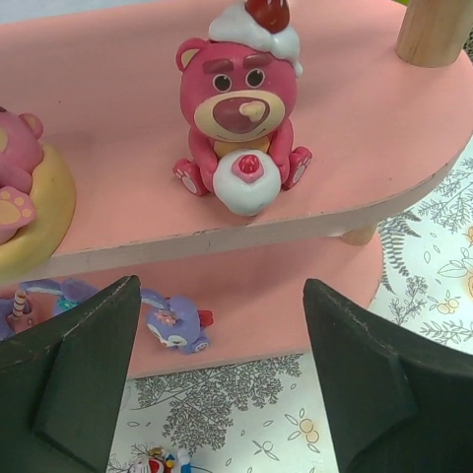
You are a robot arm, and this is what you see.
Prompt: Must the end effector translate rightward to align with the top tier seen at (382, 122)?
Response: Yes.

Prompt: How big is the gap between the gripper tips and the pink bear toy seen at (237, 88)? (in mm) Leave out the unit.
Response: 73

Prompt: How far off is the wooden post seen at (437, 27) from whoever took this picture? (in mm) Leave out the unit.
Response: 169

